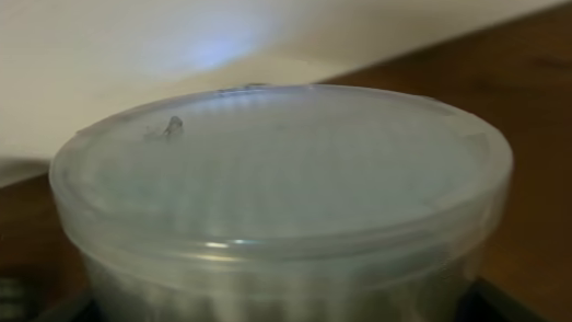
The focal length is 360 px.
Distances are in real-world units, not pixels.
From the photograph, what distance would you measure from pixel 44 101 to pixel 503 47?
65.3cm

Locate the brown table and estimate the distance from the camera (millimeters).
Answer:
(557, 124), 447 millimeters

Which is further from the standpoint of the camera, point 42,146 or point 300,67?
point 42,146

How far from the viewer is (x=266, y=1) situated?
1.311 feet

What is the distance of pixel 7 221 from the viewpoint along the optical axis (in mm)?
692

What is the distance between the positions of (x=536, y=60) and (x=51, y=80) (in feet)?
2.12

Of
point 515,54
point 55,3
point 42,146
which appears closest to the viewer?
point 55,3

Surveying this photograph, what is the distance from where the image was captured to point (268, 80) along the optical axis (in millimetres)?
538

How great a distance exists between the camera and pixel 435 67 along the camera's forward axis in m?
0.52

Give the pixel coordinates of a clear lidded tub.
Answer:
[282, 179]

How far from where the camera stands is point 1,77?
437 millimetres

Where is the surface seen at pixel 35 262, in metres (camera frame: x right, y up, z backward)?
(-0.457, -0.185, -0.637)

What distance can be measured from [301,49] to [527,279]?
15.50 inches

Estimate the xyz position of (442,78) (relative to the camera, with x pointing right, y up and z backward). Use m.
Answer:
(0.225, 0.118, -0.509)

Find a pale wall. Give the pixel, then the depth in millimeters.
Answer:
[152,25], 402 millimeters

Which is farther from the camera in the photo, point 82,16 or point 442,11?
point 442,11

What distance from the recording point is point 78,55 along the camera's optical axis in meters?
0.42

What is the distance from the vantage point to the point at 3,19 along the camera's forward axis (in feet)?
1.18

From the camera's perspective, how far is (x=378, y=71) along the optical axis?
0.54 m

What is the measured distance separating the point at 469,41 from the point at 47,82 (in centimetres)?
58.9
